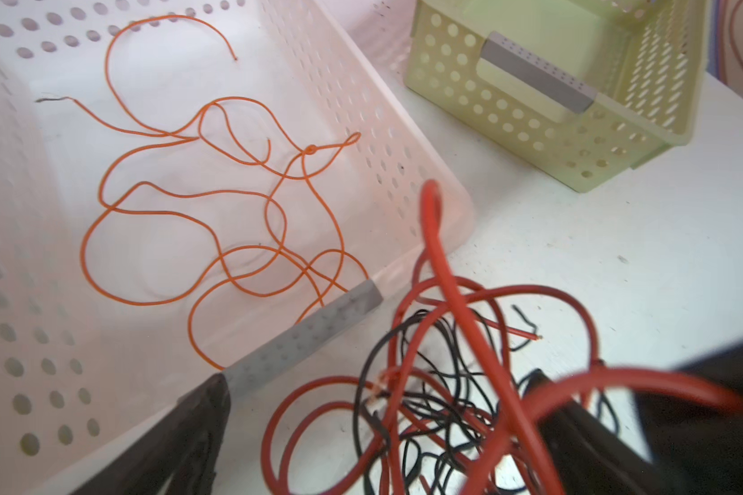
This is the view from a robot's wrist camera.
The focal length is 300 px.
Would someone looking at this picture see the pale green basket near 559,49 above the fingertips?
Yes.
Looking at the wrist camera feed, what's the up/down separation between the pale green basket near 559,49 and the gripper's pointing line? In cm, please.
A correction of 9.8 centimeters up.
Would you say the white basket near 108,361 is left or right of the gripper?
Looks like left.
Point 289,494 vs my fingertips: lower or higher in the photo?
Point 289,494 is lower in the photo.
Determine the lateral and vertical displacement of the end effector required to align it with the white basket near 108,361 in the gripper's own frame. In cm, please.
Shift 14.8 centimeters to the left and 5.3 centimeters down.
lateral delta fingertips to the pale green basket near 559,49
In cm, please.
Best guess: 21.7 centimeters to the right.
